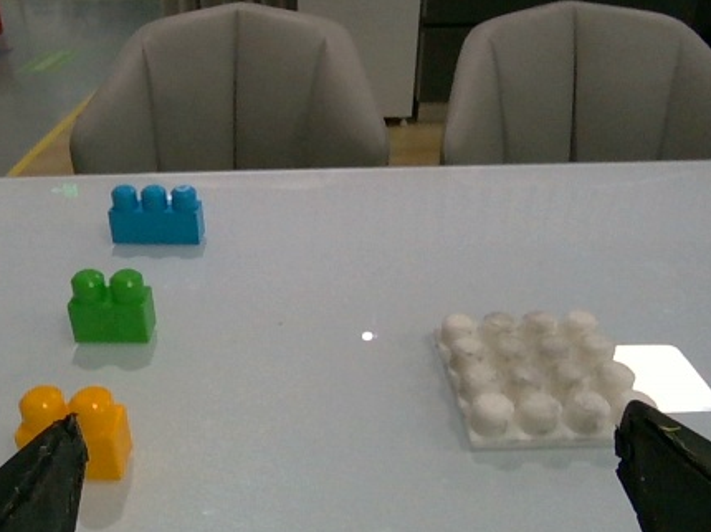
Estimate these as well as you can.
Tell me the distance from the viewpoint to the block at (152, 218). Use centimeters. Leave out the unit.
70.5
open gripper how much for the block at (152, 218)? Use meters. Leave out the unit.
0.063
